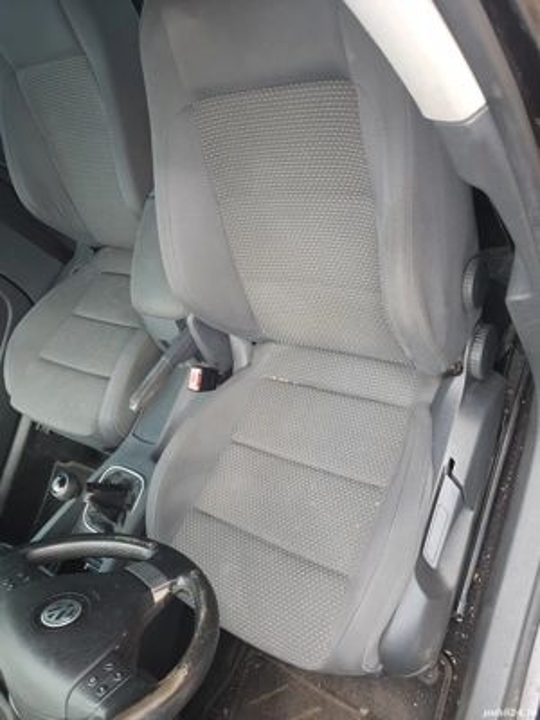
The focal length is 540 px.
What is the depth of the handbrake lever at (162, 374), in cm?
113.3
